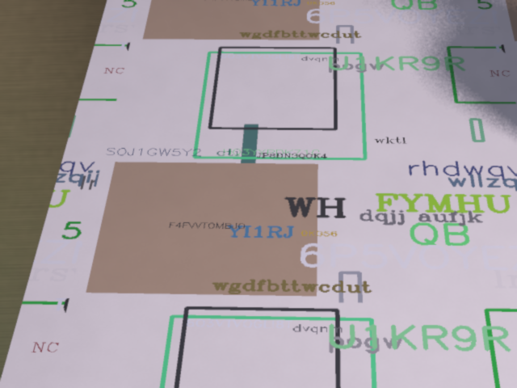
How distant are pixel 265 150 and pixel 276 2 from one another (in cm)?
12.6

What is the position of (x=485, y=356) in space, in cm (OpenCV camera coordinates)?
(7.9, 5.7, 42.5)

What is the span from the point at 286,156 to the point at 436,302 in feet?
0.344

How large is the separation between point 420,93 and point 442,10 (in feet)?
0.246

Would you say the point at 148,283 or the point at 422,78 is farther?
the point at 422,78

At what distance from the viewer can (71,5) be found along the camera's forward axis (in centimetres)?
62.3

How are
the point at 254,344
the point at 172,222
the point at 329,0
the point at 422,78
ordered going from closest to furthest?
1. the point at 254,344
2. the point at 172,222
3. the point at 422,78
4. the point at 329,0

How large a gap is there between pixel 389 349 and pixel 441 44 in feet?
0.672

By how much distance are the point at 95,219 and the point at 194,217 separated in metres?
0.039

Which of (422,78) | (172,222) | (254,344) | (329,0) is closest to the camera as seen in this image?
(254,344)

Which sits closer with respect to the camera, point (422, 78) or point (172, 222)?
point (172, 222)

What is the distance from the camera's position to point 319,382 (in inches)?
16.43

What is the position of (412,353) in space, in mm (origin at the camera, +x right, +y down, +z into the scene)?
(54, 56, 427)

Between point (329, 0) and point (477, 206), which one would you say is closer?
point (477, 206)

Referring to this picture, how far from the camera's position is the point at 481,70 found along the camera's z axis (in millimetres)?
567

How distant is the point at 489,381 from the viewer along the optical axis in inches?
16.37

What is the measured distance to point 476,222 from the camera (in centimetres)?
48.2

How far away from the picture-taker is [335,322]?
440 mm

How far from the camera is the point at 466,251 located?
1.536 feet

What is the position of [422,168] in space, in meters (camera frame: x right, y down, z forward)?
(0.069, -0.011, 0.510)

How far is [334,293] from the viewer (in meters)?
0.451

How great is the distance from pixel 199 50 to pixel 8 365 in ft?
0.698

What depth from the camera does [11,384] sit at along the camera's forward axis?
42.0 centimetres
